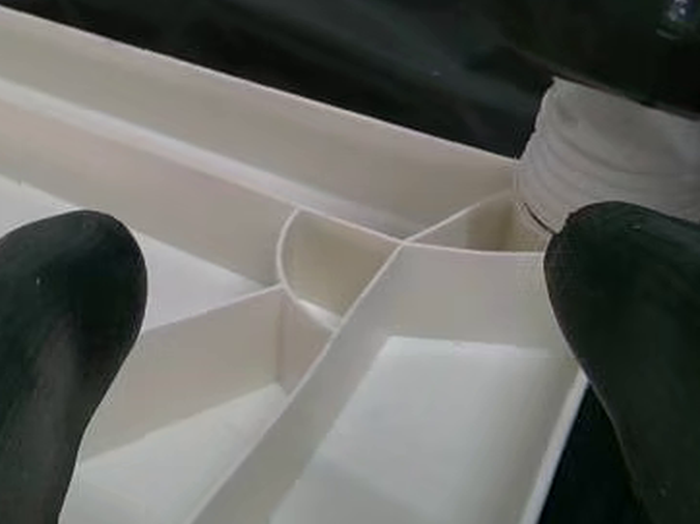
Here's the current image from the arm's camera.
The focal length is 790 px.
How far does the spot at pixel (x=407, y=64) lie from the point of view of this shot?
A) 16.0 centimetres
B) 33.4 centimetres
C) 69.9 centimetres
B
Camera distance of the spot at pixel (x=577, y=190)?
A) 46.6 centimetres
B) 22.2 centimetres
B
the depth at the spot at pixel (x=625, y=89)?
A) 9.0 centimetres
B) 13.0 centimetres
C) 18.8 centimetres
C
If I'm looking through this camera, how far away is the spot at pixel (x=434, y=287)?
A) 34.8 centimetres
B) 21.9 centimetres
B
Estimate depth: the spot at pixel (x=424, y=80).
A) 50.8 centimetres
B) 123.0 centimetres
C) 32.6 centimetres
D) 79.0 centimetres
C
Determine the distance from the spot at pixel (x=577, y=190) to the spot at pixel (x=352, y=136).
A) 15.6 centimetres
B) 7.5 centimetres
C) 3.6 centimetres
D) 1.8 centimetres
B
